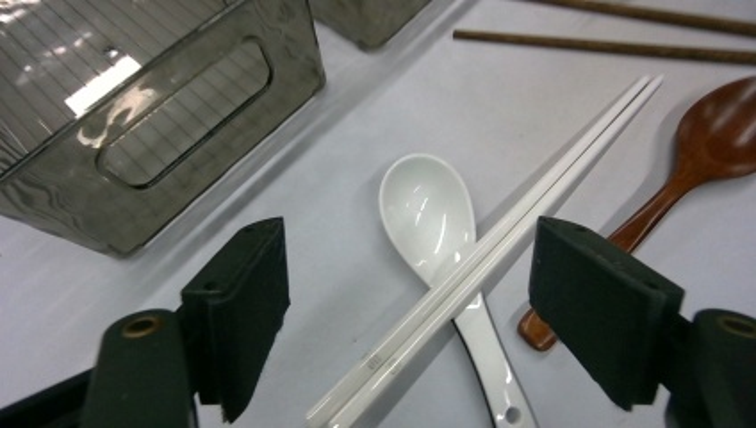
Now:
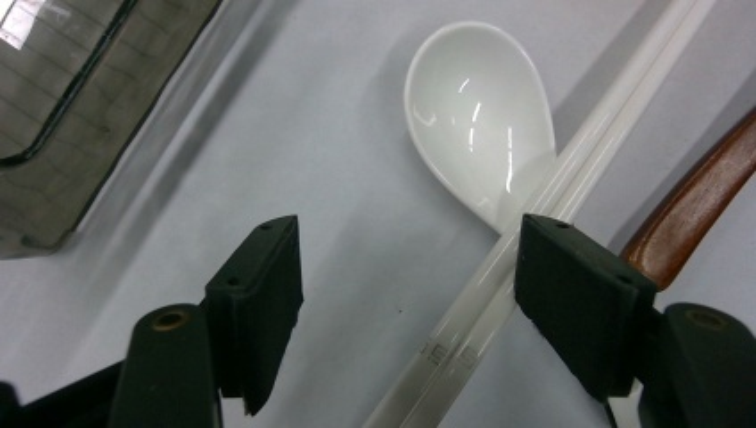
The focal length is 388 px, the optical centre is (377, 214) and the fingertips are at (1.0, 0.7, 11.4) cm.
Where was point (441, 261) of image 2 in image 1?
[390, 307]
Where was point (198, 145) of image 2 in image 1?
[243, 205]
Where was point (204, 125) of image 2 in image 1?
[250, 193]
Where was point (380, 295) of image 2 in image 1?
[343, 326]
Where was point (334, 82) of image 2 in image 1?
[340, 180]
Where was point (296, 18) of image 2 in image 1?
[325, 140]
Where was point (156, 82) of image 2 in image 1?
[227, 162]
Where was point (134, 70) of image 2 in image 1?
[217, 153]
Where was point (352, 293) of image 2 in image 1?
[323, 321]
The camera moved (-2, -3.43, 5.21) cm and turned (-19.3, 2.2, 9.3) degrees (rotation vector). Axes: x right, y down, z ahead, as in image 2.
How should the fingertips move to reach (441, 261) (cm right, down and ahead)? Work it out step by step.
In image 1: (390, 307)
Lens distortion: small
Corrected for the turn = (390, 307) rotated by (19.3, -2.2, -9.3) degrees = (379, 173)
Parallax in y = 173 - 261 = -88 px
Pixels from centre = 173 - 214 = -41 px
Depth = (focal length · move down - pixels from centre · move ahead) / parallax = (388 · (-3.43) - (-41) · 5.21) / (-88) = (-1330.84 - (-213.61)) / (-88) = -1117.23 / (-88) = 12.7 cm
Right of the camera = (x - centre x) · depth / focal length = (441 - 377) · 12.7 / 388 = 2.1 cm
Down from the camera = (y - centre y) · depth / focal length = (261 - 214) · 12.7 / 388 = 1.5 cm
Offset = (right, down, depth) - fingertips = (2.1, 1.5, 12.7) - (1.0, 0.7, 11.4) = (1.1, 0.8, 1.3) cm
Between the fingers? maybe
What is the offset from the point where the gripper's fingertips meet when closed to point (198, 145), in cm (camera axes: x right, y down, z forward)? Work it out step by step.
In image 1: (243, 205)
Lens distortion: small
Corrected for the turn = (243, 205) rotated by (19.3, -2.2, -9.3) degrees = (207, 93)
Parallax in y = 93 - 145 = -52 px
Pixels from centre = 93 - 214 = -121 px
Depth = (focal length · move down - pixels from centre · move ahead) / parallax = (388 · (-3.43) - (-121) · 5.21) / (-52) = (-1330.84 - (-630.41)) / (-52) = -700.43 / (-52) = 13.5 cm
Right of the camera = (x - centre x) · depth / focal length = (198 - 377) · 13.5 / 388 = -6.2 cm
Down from the camera = (y - centre y) · depth / focal length = (145 - 214) · 13.5 / 388 = -2.4 cm
Offset = (right, down, depth) - fingertips = (-6.2, -2.4, 13.5) - (1.0, 0.7, 11.4) = (-7.2, -3.1, 2.1) cm
Between the fingers? no
